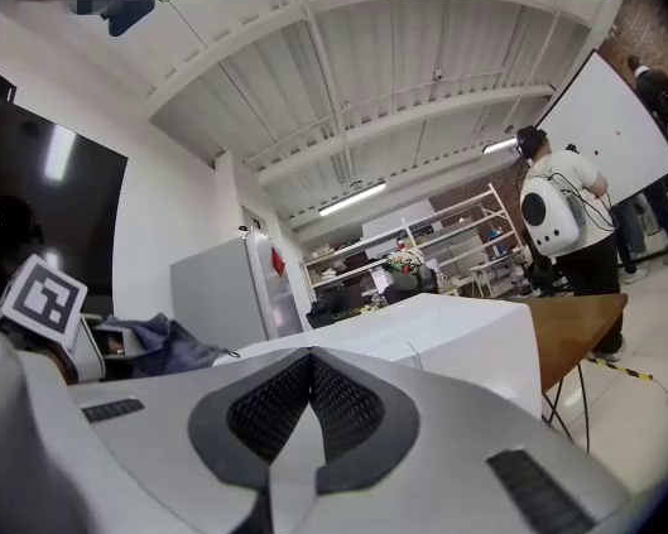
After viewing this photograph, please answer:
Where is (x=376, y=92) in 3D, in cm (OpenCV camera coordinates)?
(53.8, -191.6, 162.5)

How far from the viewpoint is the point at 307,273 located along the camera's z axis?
11.532 ft

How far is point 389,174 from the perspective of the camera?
136.62 inches

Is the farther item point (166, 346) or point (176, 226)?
point (176, 226)

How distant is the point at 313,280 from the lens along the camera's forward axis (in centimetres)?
366.2

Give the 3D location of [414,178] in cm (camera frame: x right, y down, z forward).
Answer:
(166.8, -174.2, 350.1)

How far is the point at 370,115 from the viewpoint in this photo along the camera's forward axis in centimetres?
193.6

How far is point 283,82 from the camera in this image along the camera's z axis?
48.17 inches

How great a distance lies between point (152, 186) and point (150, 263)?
55.7 cm

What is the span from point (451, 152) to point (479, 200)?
1.128 meters

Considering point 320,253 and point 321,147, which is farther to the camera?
point 320,253

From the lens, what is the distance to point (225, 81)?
3.272 feet

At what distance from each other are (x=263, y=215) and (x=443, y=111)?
2739 mm

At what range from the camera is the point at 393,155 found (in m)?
2.894

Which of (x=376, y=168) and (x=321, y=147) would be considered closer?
(x=321, y=147)

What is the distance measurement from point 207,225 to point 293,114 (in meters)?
1.445

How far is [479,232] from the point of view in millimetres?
4321

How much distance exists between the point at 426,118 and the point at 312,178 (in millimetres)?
1868

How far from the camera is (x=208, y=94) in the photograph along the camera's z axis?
1.033m

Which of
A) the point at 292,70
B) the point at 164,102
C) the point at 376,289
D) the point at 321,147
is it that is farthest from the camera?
the point at 376,289

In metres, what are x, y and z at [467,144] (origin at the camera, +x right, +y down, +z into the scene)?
(2.860, -2.437, 3.114)

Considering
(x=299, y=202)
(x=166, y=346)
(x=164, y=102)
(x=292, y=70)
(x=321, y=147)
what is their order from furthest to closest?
(x=299, y=202) → (x=321, y=147) → (x=292, y=70) → (x=164, y=102) → (x=166, y=346)

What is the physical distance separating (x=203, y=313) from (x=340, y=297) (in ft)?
7.950
